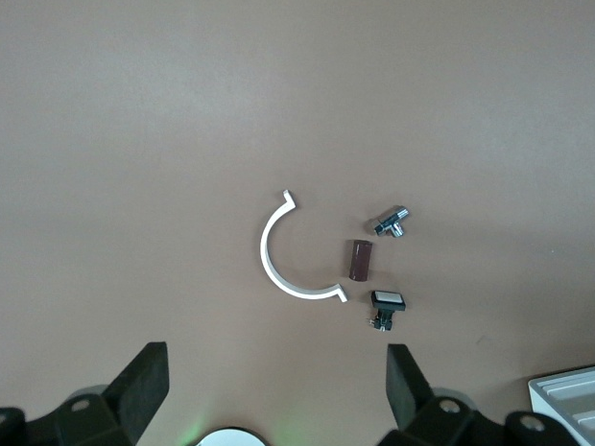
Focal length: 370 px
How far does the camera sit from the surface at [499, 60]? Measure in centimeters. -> 53.7 centimeters
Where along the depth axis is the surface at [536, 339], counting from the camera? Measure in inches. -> 24.4 inches
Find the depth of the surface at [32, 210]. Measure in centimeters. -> 60.3 centimeters
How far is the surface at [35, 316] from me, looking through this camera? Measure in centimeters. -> 63.9 centimeters
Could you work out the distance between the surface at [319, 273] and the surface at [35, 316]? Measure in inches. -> 19.4 inches
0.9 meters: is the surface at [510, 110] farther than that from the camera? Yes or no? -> No
